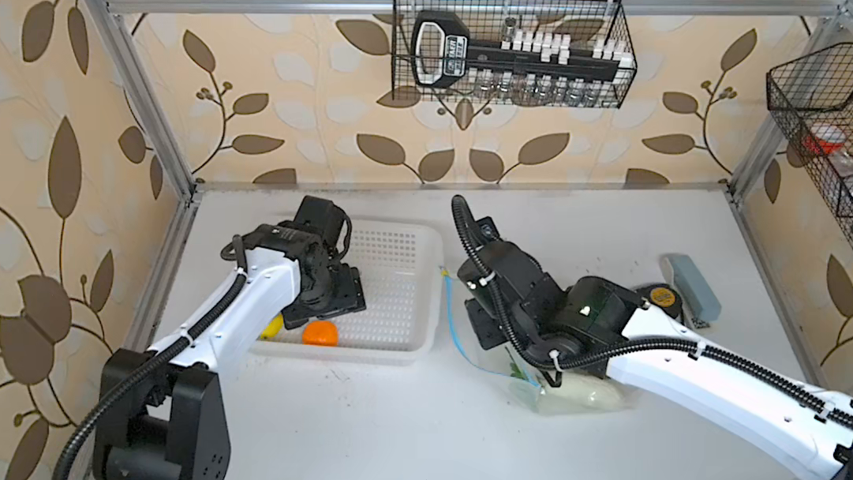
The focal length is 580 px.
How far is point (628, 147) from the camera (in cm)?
119.7
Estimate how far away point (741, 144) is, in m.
1.178
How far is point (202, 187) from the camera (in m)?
1.275
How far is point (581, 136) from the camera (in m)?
1.175
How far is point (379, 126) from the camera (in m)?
1.146
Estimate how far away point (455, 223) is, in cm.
55.1
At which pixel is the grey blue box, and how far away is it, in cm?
(699, 294), 98.9 cm
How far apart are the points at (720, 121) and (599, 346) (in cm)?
82.9
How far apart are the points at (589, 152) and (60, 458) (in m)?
1.047
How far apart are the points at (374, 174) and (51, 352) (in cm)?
66.3
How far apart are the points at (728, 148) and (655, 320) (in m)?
0.842
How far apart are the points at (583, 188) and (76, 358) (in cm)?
99.0
